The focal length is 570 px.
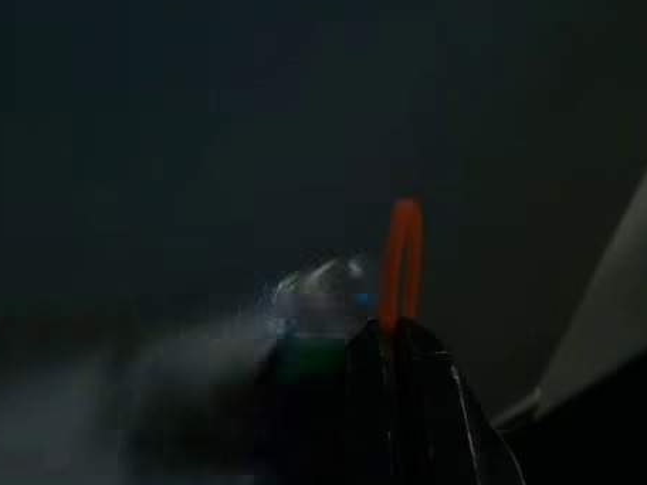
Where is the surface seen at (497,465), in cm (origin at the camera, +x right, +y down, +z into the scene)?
(2.3, 2.9, 7.1)

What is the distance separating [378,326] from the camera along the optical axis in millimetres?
104

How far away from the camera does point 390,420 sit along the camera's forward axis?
0.256 ft

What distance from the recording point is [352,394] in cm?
8.3

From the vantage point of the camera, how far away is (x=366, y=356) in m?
0.093

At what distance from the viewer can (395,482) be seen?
70 millimetres

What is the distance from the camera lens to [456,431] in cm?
7.4

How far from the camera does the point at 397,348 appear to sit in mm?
99

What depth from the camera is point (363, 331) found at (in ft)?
0.336

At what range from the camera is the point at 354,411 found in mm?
79
